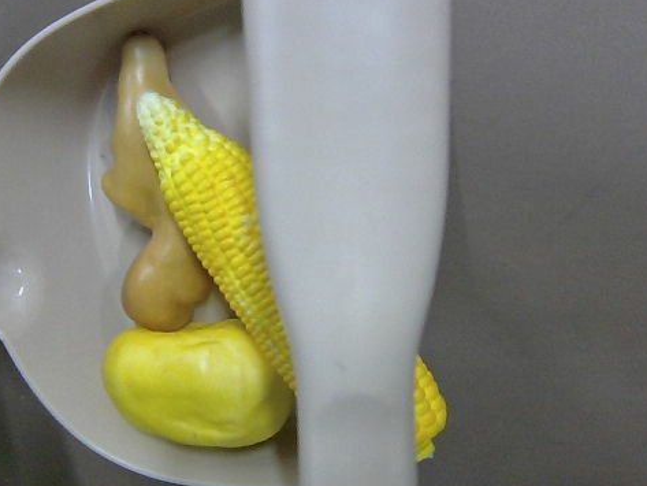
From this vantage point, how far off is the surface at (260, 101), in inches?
Depth: 4.7 in.
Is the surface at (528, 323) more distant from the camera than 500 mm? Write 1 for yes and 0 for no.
0
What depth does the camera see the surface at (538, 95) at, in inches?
11.2 in from the camera.
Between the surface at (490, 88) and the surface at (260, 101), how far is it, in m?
I get 0.193 m.
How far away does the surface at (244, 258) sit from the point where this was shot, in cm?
Looks like 24.3 cm.
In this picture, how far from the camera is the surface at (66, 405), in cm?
Around 28.2 cm.
